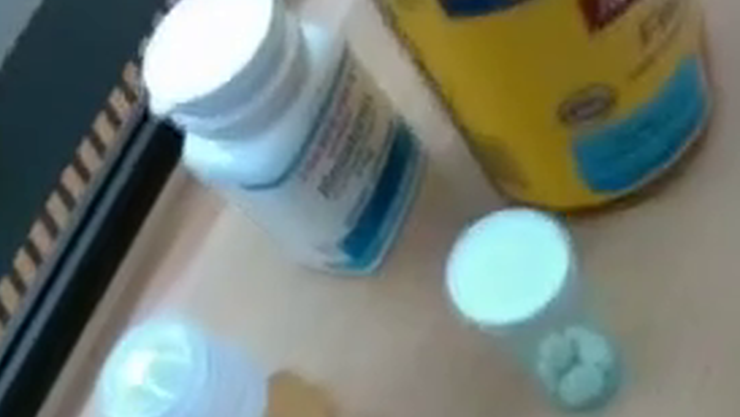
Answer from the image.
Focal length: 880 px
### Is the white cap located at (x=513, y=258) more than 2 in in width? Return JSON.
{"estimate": false}

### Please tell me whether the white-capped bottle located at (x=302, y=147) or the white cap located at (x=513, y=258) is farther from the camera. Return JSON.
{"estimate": "white-capped bottle"}

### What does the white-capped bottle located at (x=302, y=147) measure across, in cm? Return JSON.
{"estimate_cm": 5}

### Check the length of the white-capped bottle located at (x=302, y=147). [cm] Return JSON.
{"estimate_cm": 9}

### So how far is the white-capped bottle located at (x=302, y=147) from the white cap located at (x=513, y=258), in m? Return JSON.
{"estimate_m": 0.07}

